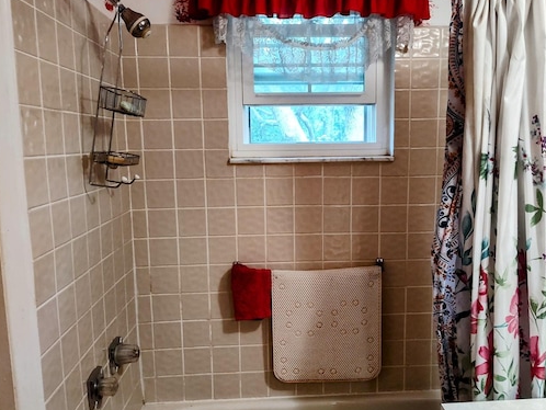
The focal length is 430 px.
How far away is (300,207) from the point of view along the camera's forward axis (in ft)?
5.83

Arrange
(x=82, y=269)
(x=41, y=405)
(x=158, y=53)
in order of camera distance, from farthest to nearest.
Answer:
(x=158, y=53) > (x=82, y=269) > (x=41, y=405)

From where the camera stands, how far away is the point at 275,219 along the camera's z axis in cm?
178

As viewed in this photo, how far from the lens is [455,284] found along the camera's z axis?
3.73 ft

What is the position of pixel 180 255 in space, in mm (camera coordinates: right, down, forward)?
(-380, 210, 1797)

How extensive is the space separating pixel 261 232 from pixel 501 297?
972 mm

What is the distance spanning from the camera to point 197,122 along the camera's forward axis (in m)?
1.72

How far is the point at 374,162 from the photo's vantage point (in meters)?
1.76

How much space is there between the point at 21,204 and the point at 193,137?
86 centimetres

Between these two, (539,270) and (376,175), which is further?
(376,175)

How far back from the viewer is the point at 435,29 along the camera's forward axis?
170 centimetres

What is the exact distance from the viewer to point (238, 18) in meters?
1.65

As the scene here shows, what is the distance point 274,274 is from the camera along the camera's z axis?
177 centimetres

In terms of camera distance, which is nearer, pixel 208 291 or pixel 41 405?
pixel 41 405

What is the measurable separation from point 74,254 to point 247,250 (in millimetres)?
727

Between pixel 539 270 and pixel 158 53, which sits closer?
pixel 539 270

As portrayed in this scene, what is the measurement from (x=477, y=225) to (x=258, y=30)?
113 centimetres

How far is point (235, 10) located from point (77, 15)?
551 millimetres

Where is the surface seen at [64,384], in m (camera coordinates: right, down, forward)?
(-0.54, 0.46, 1.14)

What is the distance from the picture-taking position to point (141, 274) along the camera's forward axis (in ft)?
5.92

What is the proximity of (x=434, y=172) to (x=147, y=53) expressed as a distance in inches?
48.3

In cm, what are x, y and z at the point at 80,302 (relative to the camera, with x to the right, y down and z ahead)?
(-55, 28, 126)

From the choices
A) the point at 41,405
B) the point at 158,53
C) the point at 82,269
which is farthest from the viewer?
the point at 158,53
